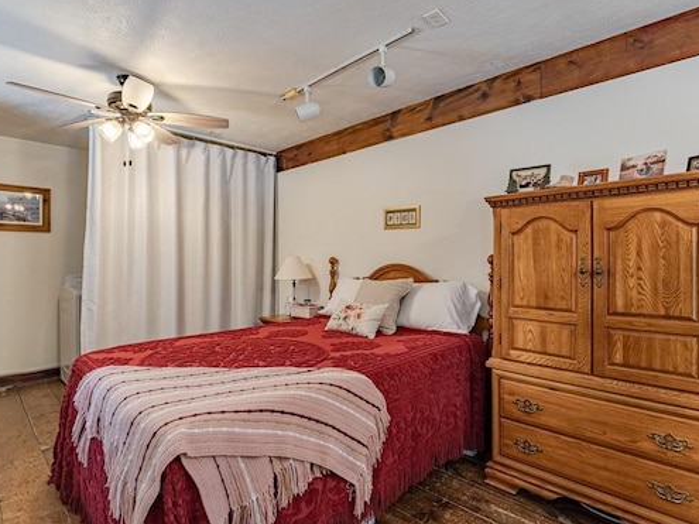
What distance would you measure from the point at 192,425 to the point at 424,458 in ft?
4.40

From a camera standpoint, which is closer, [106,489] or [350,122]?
[106,489]

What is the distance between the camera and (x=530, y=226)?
86.8 inches

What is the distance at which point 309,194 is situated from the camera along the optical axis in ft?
14.1

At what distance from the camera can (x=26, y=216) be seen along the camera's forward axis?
4056mm

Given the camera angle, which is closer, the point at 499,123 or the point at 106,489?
the point at 106,489

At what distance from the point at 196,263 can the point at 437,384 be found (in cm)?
287

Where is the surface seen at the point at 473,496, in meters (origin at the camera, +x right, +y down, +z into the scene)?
(0.66, 1.24, 2.15)

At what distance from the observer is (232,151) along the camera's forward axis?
4358mm

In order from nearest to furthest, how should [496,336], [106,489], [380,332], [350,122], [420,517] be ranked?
[106,489]
[420,517]
[496,336]
[380,332]
[350,122]

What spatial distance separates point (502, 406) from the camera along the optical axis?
7.47 ft

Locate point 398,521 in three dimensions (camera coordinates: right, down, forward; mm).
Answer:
(234, 1240, 1928)

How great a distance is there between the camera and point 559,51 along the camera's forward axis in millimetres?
2477

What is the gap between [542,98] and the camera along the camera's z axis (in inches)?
103

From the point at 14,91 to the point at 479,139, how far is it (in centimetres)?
336

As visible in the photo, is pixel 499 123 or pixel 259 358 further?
pixel 499 123

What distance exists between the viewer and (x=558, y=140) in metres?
2.56

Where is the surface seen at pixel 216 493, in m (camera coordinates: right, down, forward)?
(-0.42, 0.72, 1.25)

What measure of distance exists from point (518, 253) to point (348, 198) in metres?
1.98

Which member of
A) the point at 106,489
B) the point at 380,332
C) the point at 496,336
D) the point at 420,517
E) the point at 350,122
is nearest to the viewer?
the point at 106,489

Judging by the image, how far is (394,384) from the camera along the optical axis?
1.97 metres

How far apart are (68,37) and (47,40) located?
0.14 m

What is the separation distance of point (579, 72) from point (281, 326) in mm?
2588
